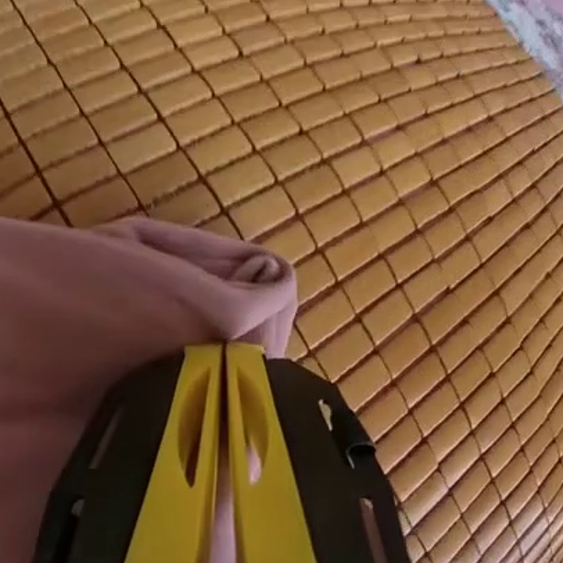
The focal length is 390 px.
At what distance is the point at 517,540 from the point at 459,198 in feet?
0.886

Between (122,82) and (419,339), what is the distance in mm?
240

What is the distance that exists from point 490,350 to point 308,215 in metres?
0.162

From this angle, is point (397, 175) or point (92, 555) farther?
point (397, 175)

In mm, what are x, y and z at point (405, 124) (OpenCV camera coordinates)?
(95, -119, 281)

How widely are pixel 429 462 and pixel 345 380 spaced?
0.272ft

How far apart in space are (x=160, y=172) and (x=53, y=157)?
2.35 inches

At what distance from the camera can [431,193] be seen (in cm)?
27.3

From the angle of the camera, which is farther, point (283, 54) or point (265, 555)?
point (283, 54)

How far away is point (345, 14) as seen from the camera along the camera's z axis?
0.294m

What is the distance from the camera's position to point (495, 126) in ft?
1.066

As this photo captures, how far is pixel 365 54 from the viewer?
0.287 metres

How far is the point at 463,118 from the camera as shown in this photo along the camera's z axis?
310 millimetres

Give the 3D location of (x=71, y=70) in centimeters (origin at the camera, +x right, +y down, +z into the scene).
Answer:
(-12.1, -13.5, 20.1)

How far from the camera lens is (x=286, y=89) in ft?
0.820

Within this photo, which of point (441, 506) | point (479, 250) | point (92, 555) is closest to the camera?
point (92, 555)

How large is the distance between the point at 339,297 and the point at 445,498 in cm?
15.4

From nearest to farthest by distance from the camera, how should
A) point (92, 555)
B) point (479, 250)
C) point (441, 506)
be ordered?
point (92, 555)
point (441, 506)
point (479, 250)

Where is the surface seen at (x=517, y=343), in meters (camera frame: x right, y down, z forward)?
(0.184, 0.040, 0.273)

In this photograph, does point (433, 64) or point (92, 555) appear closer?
point (92, 555)

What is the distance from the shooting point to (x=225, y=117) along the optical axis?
0.227 m

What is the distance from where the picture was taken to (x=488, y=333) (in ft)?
0.870

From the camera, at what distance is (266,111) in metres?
0.241
